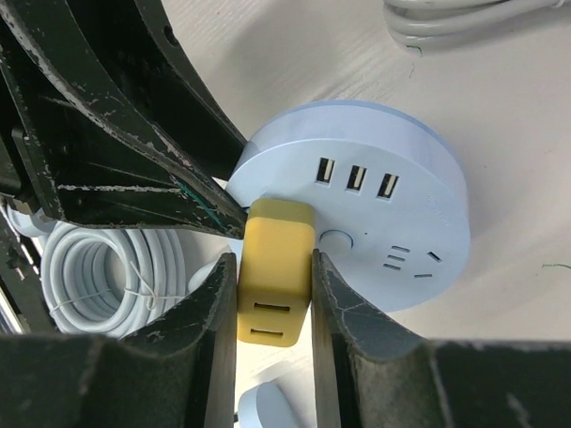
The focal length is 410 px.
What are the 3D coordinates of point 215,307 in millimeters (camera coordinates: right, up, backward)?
(-16, -21, -93)

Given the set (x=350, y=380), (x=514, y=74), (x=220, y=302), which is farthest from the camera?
(x=514, y=74)

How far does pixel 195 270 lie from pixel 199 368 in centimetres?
22.0

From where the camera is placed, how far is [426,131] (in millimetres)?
162

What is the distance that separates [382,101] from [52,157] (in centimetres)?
16.5

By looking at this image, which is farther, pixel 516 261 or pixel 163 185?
pixel 516 261

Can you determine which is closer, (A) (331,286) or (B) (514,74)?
(A) (331,286)

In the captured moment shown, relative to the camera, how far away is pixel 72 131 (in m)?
0.152

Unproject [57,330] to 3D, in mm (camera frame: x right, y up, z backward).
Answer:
(-182, -94, -320)

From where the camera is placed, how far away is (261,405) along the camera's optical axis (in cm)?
24.0

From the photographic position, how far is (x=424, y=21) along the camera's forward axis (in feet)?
0.638

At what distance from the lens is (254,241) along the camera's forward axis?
14.8 cm

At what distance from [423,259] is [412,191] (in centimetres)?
3.5

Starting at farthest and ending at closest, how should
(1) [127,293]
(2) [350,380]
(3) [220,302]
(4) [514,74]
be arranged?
(1) [127,293]
(4) [514,74]
(3) [220,302]
(2) [350,380]

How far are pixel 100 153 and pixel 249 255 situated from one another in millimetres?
73

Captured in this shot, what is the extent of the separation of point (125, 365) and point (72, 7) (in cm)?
14.8

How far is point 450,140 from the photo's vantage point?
0.216 meters

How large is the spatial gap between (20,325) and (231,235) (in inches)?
10.32

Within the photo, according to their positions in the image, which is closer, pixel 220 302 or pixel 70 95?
pixel 220 302

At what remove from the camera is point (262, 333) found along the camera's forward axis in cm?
15.1

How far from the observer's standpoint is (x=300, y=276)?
0.140 m

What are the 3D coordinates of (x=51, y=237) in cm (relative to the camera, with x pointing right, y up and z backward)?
(-15.1, -1.5, -25.8)

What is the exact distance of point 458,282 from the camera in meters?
0.223
